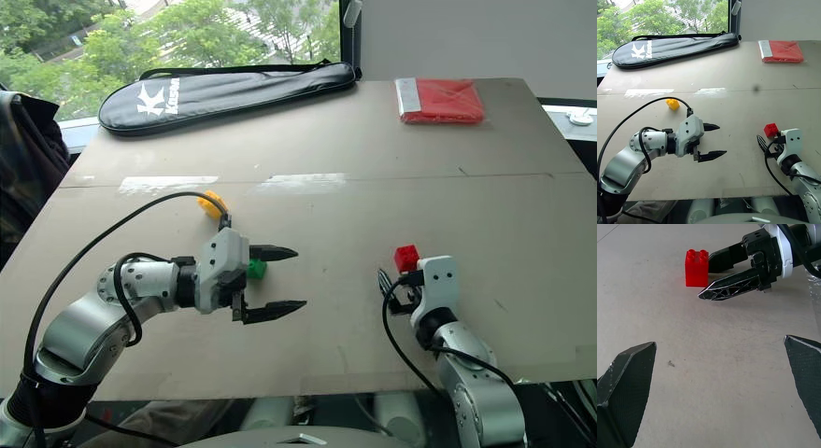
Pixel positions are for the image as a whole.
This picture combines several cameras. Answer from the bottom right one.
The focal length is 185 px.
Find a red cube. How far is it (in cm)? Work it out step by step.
Pixel: (697, 267)
Edges: (695, 286), (697, 251)
Apparent span = √((697 − 695)² + (286 − 251)²) = 35 px
True span ≈ 4.7 cm
Depth = focal length × true span / apparent span = 185 × 4.7 / 35 = 24.8 cm
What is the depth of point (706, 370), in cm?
18.4
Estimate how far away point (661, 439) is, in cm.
14.3
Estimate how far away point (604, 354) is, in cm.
19.4
